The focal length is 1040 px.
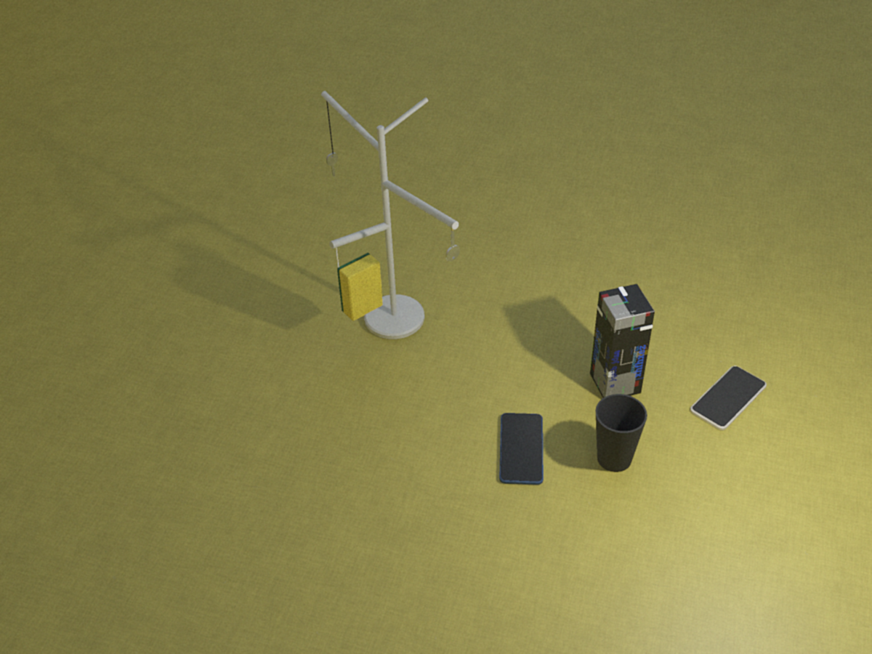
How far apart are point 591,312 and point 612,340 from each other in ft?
0.88

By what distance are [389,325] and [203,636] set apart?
0.66 metres

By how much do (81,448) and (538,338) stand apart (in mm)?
814

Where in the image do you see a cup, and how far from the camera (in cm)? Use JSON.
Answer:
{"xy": [618, 418], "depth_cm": 167.1}

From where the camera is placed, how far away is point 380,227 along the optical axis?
5.805ft

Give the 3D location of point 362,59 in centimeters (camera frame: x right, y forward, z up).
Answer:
(-18.4, 262.0, 67.3)

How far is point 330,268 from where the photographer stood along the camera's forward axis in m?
2.05

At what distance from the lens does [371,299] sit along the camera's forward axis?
71.26 inches

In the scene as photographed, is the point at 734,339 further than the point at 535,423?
Yes

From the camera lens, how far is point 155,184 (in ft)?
7.42

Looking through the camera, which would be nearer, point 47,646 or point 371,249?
point 47,646

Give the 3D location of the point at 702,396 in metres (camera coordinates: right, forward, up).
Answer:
(0.454, 1.774, -0.118)

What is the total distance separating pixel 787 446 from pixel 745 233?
21.67 inches

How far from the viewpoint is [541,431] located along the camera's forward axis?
1.73m

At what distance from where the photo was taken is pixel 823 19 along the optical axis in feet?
8.88

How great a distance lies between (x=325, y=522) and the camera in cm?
161.7

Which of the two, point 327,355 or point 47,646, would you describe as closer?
point 47,646

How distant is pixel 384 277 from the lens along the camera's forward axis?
202.5cm
